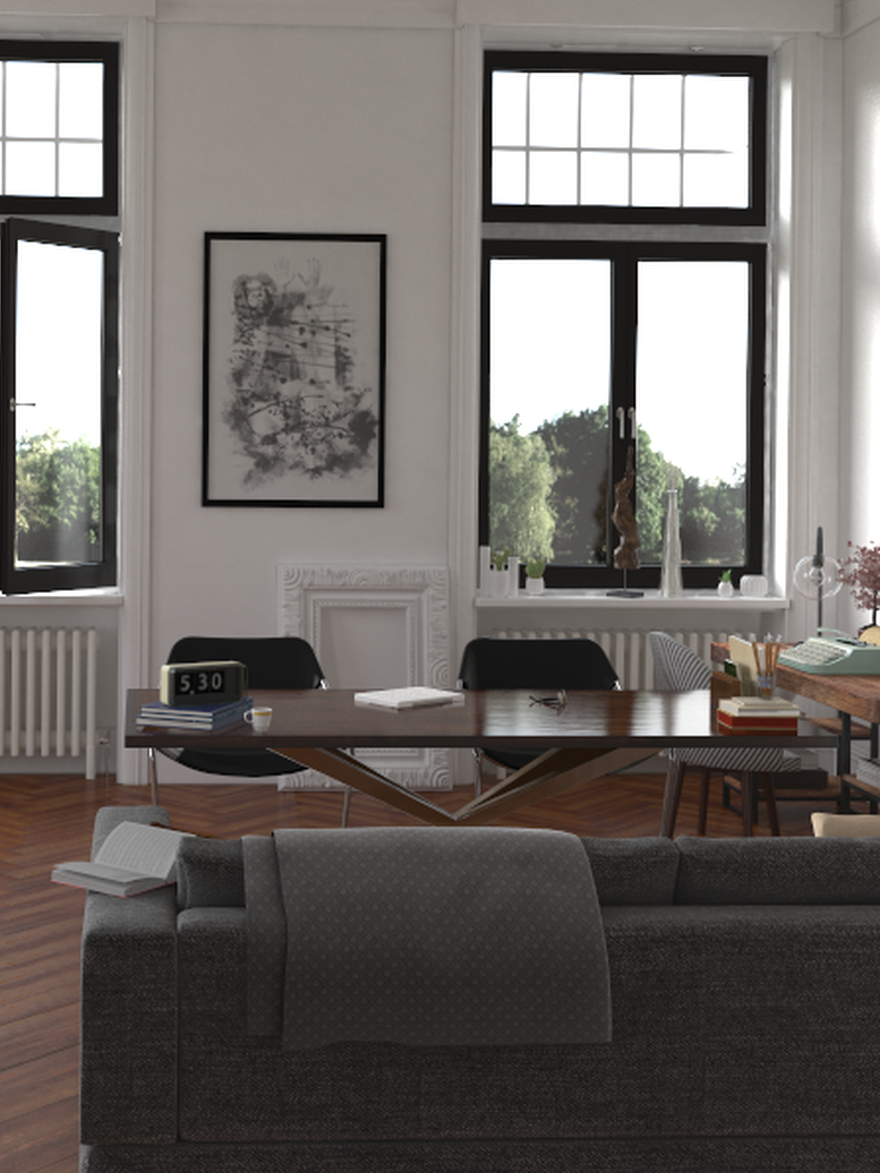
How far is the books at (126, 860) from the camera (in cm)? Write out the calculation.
Edges: (63, 862), (173, 882)
Physical span ~ 25.6 cm
Apparent span = sqrt((173 - 63)**2 + (882 - 862)**2) = 112 px
Focal length ~ 1750 px
Depth = focal length * physical span / apparent span = 1750 * 25.6 / 112 = 400.0 cm
